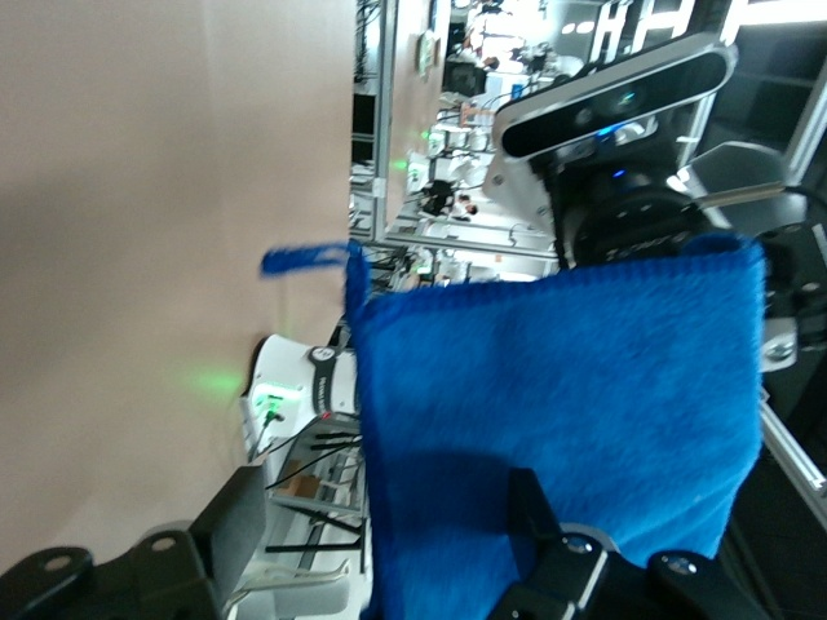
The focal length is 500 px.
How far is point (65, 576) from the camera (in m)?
0.097
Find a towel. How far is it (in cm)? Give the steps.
Position in the image: (569, 375)
Endpoints: (361, 432), (759, 422)
Size in the image = √((759 - 361)² + (432 - 422)²) = 398 px
Real size ≈ 12.5 cm
Distance from the camera = focal length × real size / size in the image = 500 × 12.5 / 398 = 15.7 cm
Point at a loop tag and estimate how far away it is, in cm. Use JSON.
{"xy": [304, 258], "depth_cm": 15.3}
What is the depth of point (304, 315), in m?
1.189
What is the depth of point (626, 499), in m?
0.153
